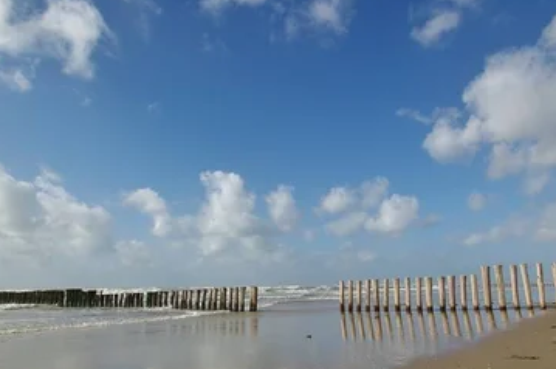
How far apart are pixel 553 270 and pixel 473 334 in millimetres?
9395

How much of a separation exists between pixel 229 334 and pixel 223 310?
16.6 m

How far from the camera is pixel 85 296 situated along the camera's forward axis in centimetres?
4742

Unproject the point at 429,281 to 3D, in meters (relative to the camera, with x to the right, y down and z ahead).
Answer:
(7.89, 5.07, 24.85)

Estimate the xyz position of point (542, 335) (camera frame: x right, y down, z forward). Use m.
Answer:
(7.14, 4.09, 12.78)

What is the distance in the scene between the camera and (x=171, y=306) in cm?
4232

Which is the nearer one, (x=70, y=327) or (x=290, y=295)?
(x=70, y=327)

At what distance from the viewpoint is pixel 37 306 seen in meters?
50.6

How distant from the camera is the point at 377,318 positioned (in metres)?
22.4

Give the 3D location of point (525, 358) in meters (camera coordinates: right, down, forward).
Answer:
(4.89, 3.45, 9.35)

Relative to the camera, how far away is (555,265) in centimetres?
2119

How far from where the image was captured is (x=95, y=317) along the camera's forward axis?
31.4 m

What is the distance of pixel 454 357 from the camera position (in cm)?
1027

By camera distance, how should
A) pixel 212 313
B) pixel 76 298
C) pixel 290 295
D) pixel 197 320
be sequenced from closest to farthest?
1. pixel 197 320
2. pixel 212 313
3. pixel 76 298
4. pixel 290 295

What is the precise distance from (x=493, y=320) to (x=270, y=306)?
77.8 feet

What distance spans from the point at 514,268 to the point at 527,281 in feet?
2.52

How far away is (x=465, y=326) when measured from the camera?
1697 centimetres

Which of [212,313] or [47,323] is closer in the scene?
[47,323]

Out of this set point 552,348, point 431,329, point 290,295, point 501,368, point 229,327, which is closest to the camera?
point 501,368

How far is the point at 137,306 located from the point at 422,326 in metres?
32.0

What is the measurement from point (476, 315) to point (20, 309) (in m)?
39.9

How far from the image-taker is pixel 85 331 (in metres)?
20.0
